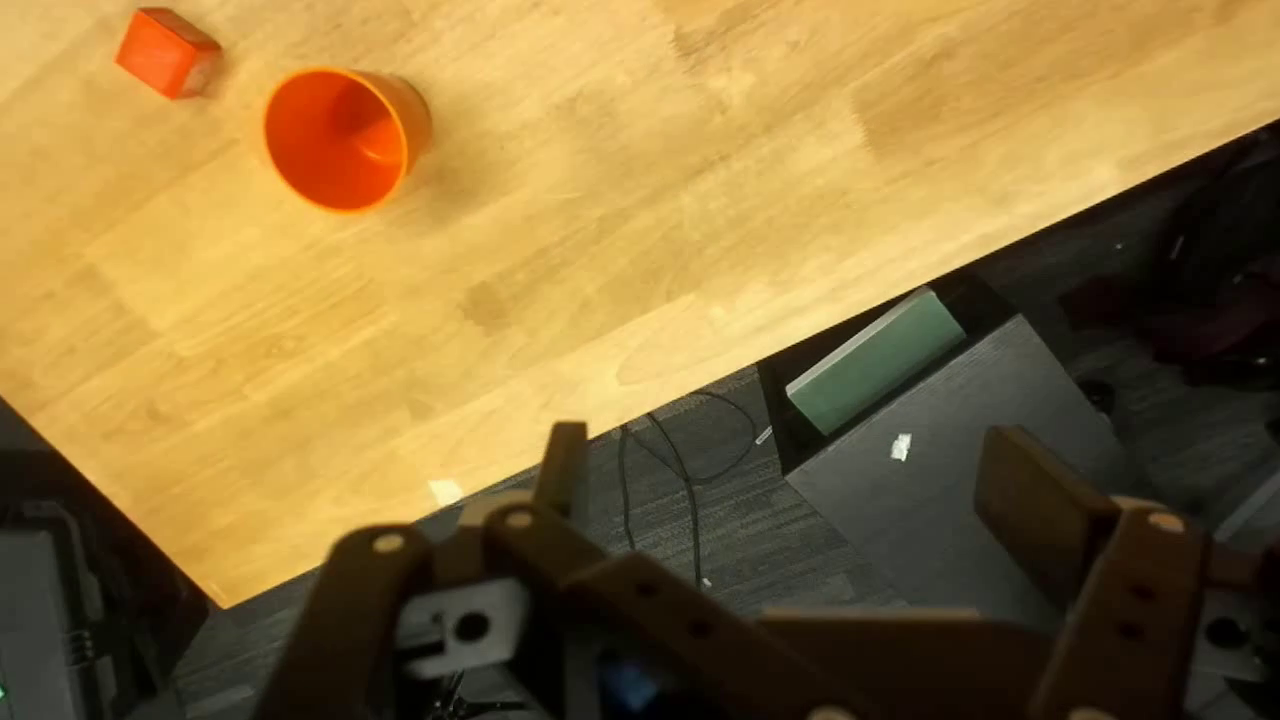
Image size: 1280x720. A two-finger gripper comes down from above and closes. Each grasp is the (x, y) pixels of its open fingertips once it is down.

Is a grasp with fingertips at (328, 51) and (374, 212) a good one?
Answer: Yes

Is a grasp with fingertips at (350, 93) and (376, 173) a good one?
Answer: No

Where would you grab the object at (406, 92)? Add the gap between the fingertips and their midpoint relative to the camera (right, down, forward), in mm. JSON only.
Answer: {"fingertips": [[310, 56], [392, 208]], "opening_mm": 90, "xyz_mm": [-165, -131, 421]}

